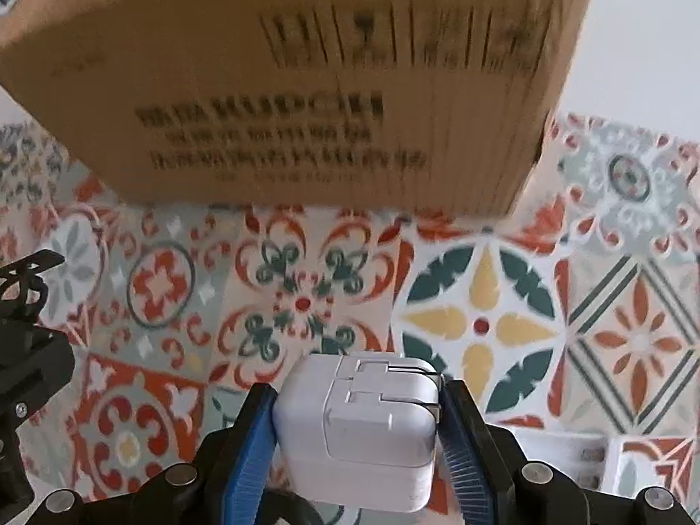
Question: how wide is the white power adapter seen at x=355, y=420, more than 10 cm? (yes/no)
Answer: no

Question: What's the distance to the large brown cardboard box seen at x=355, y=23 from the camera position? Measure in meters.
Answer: 0.104

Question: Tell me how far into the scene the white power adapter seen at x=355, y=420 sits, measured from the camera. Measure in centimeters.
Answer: 9.4

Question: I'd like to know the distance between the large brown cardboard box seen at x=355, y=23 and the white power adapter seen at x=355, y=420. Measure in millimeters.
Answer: 105

